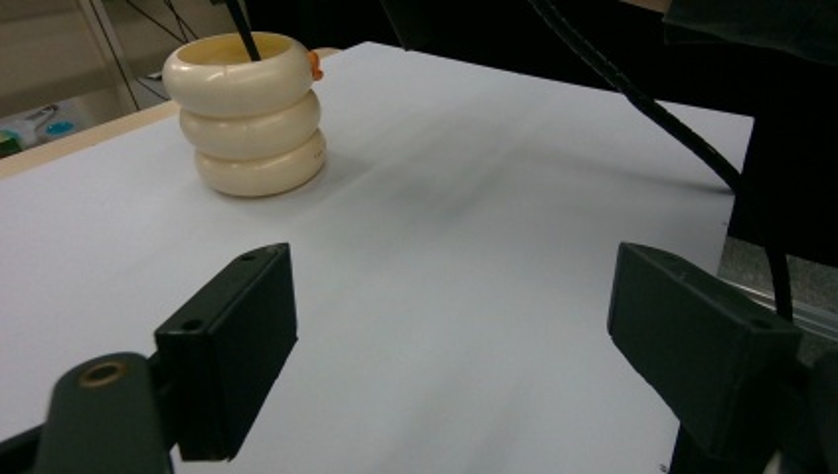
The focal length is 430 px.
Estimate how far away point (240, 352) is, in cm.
7.4
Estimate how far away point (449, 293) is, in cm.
25.8
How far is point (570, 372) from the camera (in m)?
0.216
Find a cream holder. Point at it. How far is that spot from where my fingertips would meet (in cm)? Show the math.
Where the fingertips would meet: at (455, 265), depth ≈ 11.4 cm
Cream holder: at (248, 103), depth ≈ 28.2 cm
Ahead = object depth - fingertip depth = 28.2 - 11.4 = 16.8 cm
Right of the fingertips ≈ -12.2 cm
Down from the fingertips ≈ -9.6 cm
Total distance = √(ahead² + right² + down²) = √(16.8² + (-12.2)² + (-9.6)²) = 22.9 cm
